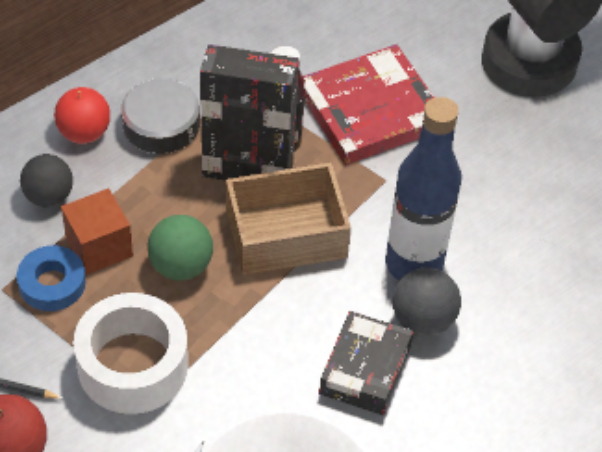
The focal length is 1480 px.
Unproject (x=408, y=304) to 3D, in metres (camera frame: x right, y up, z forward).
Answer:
(0.103, -0.076, 1.440)

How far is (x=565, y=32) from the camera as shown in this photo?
1615 mm

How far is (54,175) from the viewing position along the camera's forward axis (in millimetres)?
1524

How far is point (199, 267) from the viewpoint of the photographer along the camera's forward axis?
147.6 centimetres

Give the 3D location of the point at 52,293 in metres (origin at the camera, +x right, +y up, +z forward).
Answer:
(-0.248, -0.067, 1.471)

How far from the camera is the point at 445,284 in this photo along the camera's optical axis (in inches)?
56.83

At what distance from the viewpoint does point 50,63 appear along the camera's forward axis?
271.9 cm

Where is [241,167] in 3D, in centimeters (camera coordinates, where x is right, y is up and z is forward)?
(-6.2, 6.1, 156.7)

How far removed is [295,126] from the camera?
1.559 meters

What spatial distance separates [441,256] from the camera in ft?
4.914

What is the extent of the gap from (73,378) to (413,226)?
36.3 cm

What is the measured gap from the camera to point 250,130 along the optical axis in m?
1.518

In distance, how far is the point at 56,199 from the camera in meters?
1.533
